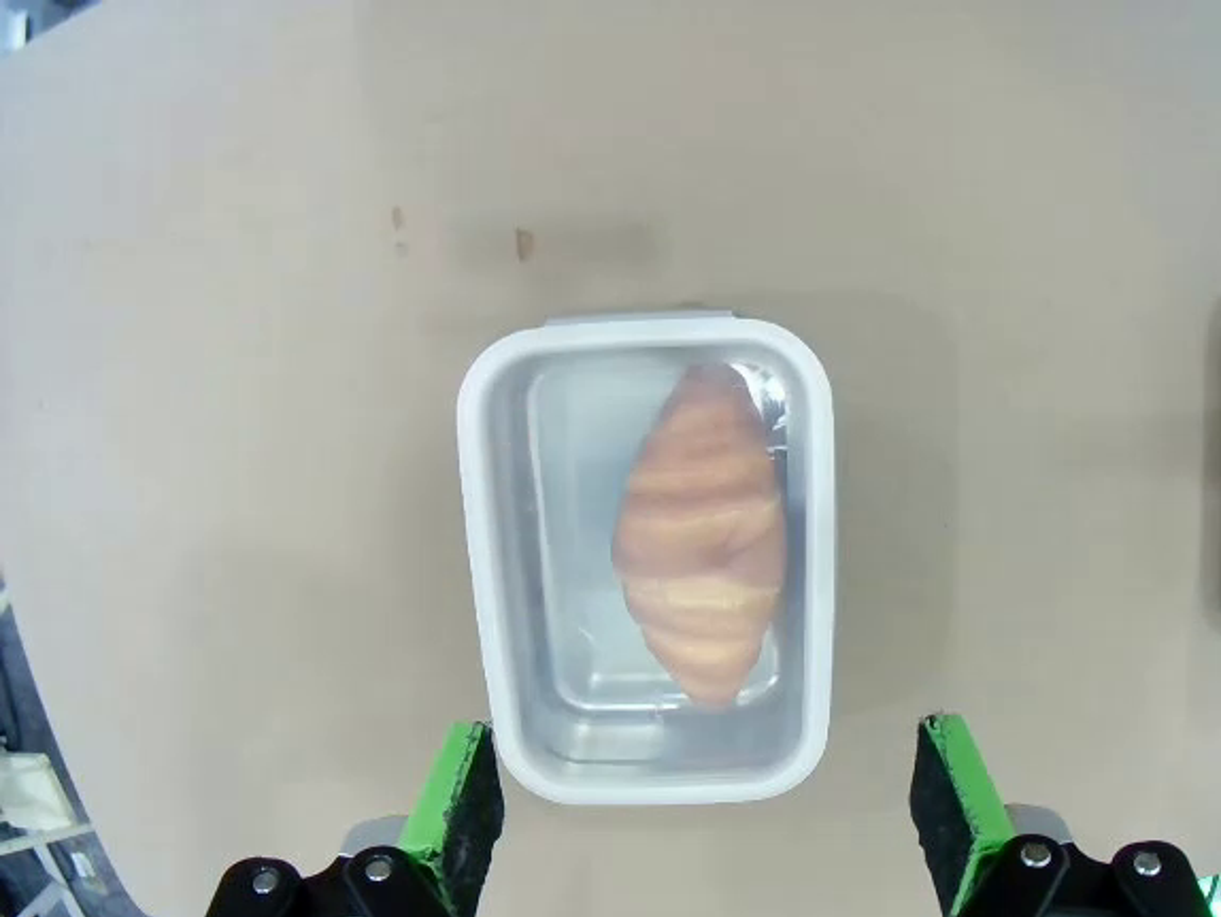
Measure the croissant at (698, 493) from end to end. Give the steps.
Real size ≈ 13.9 cm
Opposite edges: (698, 367), (698, 701)
Size in the image = 701 - 367 = 334 px
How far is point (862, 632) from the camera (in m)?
0.349
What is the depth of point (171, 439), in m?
0.329
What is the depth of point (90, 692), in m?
0.372
